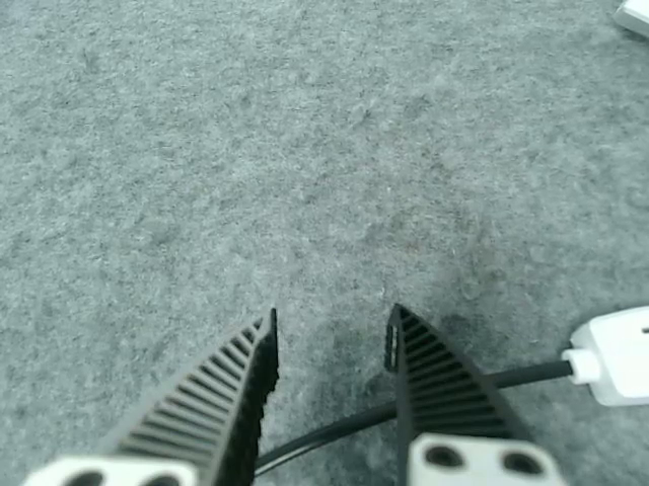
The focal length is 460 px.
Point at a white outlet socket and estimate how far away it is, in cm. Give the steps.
Location: (619, 354)
Opposite edges: (604, 315), (604, 405)
Size in the image = 405 - 315 = 90 px
Physical size ≈ 3.0 cm
Distance from the camera = focal length × physical size / size in the image = 460 × 3.0 / 90 = 15.3 cm
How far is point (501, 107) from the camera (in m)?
0.242
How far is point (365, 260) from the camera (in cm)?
20.3
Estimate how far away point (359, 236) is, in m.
0.209
